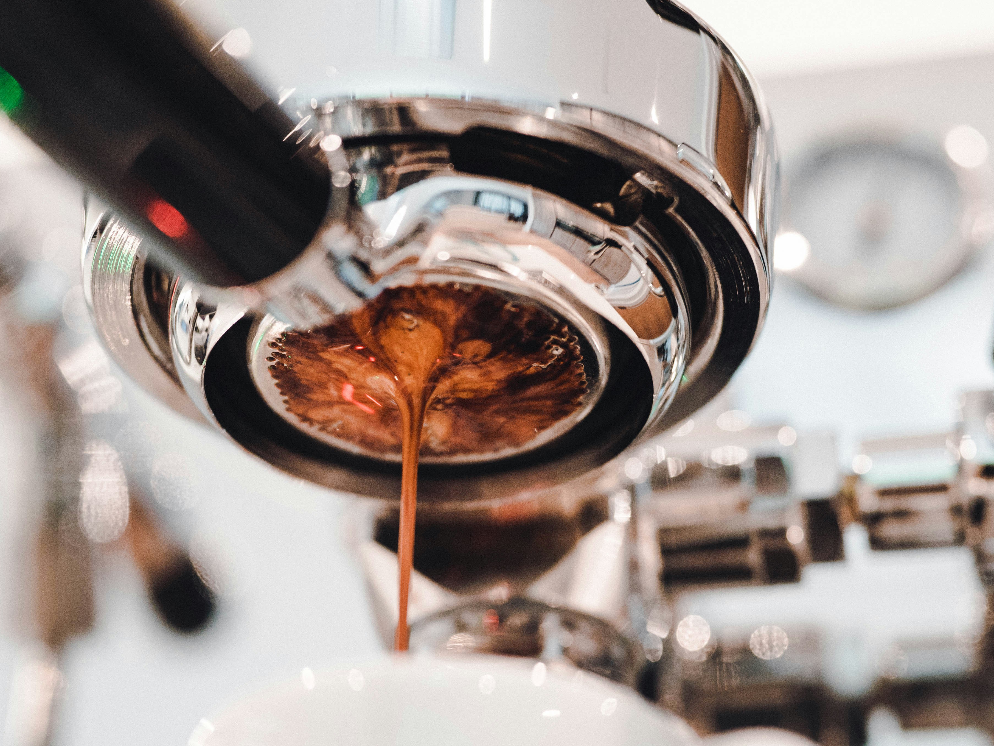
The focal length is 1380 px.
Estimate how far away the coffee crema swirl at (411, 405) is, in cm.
31.2
